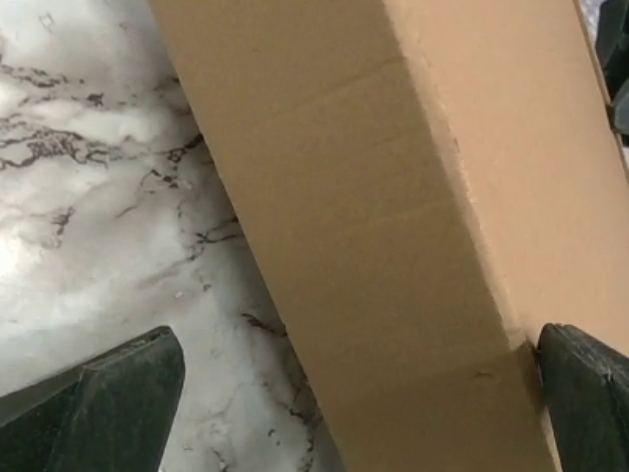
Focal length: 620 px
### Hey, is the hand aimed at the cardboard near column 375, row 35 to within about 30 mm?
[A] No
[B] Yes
[A]

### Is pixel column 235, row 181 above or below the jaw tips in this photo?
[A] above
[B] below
[A]

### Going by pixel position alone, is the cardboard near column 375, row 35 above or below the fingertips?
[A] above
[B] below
[A]

